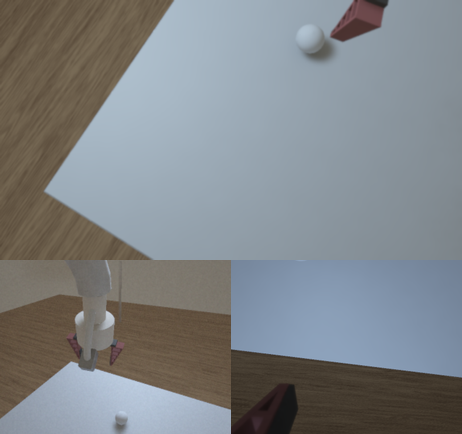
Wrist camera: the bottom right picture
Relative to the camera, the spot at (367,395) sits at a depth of 214 cm.
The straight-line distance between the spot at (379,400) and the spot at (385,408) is 15 cm.
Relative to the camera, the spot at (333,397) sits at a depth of 214 cm.
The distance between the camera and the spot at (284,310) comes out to 37 cm.
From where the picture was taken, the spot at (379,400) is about 219 cm away.
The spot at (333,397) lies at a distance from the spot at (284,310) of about 184 cm.
